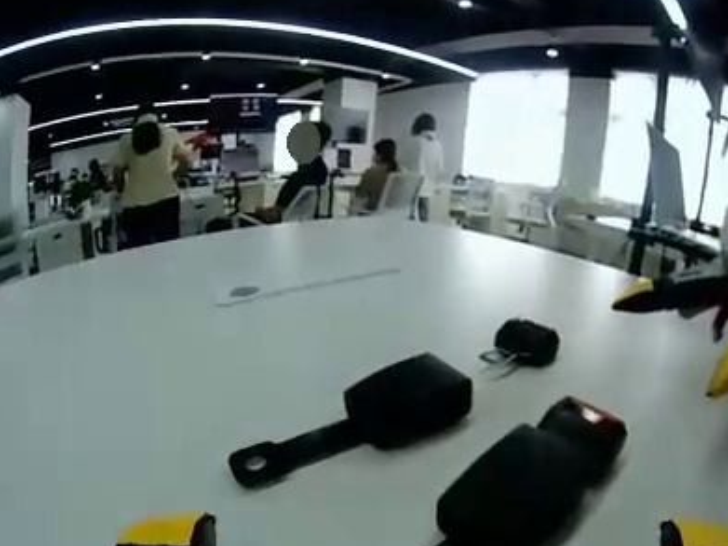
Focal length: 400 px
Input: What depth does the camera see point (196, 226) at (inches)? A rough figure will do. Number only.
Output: 91
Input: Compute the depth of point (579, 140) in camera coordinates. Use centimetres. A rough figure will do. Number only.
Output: 356
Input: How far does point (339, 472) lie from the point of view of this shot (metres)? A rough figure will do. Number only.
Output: 0.20
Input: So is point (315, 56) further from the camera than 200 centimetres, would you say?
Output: Yes.
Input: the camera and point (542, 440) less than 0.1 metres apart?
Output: No.
